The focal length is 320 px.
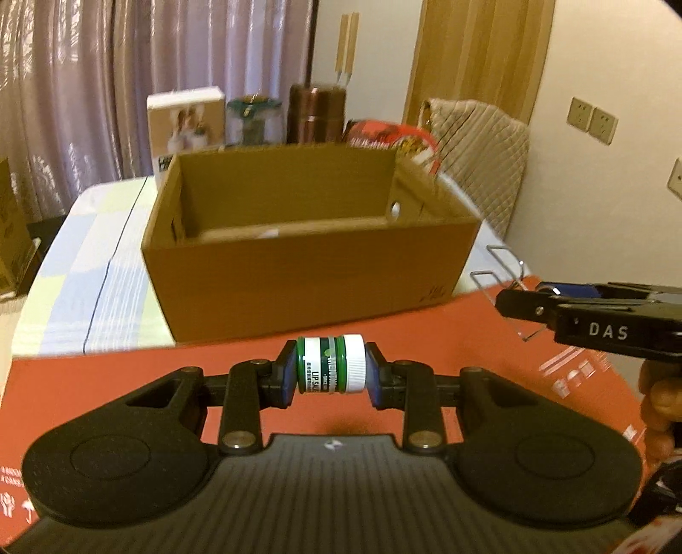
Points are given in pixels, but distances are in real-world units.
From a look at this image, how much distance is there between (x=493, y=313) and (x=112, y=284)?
511mm

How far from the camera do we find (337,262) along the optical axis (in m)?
0.285

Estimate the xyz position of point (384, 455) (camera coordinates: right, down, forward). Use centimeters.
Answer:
(1.0, 3.7, 5.6)

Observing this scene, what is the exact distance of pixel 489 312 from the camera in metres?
0.390

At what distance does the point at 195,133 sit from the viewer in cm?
45.4

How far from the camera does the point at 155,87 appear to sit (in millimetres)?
1016

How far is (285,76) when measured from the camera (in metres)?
1.243

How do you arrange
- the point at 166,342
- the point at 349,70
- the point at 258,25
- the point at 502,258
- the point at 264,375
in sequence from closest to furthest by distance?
the point at 264,375 → the point at 166,342 → the point at 502,258 → the point at 349,70 → the point at 258,25

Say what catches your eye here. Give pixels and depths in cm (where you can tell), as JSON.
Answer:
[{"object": "red mat", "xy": [85, 384], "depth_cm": 24.0}, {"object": "wire rack", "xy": [503, 273]}, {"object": "checked cloth", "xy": [98, 264], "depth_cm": 36.8}, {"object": "open cardboard box", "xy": [307, 277], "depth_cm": 28.7}, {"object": "brown flask", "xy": [318, 113], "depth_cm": 52.5}, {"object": "glass jar", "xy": [254, 119]}]

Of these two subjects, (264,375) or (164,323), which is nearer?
(264,375)

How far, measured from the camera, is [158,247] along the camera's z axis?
0.728 feet

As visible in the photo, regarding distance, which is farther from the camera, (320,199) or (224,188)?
(320,199)

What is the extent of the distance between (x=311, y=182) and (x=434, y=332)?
27.0cm

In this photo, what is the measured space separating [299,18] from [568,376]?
1.504 meters

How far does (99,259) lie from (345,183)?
39.1 centimetres

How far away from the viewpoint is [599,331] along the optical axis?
0.365 ft

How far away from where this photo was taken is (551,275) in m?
0.863

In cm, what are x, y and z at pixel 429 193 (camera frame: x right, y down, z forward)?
(12.6, -10.2, 39.4)
